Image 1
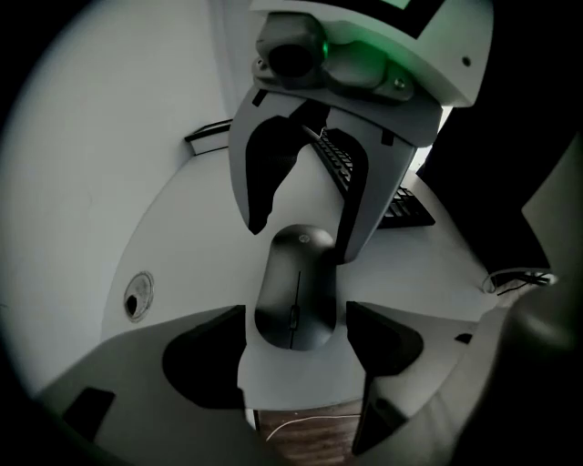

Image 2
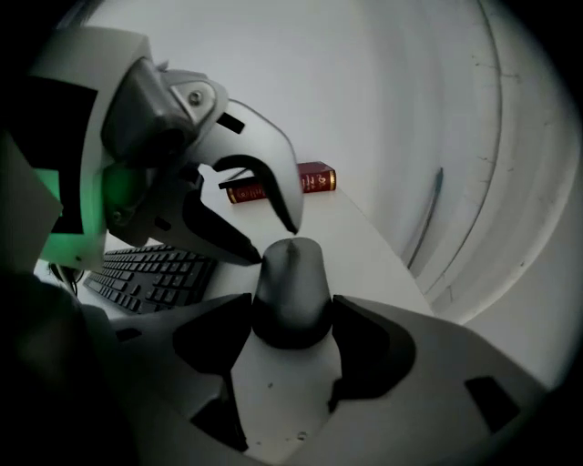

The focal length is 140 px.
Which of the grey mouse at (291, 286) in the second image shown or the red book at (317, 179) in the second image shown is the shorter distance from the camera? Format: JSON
{"estimate": "grey mouse"}
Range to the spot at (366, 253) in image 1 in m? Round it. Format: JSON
{"estimate_m": 0.14}
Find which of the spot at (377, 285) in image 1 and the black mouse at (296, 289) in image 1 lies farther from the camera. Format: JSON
{"estimate": "spot at (377, 285) in image 1"}
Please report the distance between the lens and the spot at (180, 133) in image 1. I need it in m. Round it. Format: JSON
{"estimate_m": 0.29}
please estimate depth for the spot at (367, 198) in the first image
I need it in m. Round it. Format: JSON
{"estimate_m": 0.09}
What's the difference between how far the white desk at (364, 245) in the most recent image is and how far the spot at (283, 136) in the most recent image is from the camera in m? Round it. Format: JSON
{"estimate_m": 0.08}
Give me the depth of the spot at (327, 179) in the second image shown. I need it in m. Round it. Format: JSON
{"estimate_m": 0.30}
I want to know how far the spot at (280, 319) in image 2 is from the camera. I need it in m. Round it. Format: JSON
{"estimate_m": 0.07}
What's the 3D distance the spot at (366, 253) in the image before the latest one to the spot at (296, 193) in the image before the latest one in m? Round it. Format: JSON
{"estimate_m": 0.13}
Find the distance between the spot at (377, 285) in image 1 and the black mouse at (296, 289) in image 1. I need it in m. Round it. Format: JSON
{"estimate_m": 0.09}
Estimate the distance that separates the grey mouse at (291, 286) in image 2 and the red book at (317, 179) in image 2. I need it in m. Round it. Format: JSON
{"estimate_m": 0.27}
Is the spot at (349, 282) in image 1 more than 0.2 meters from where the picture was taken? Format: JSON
{"estimate": false}
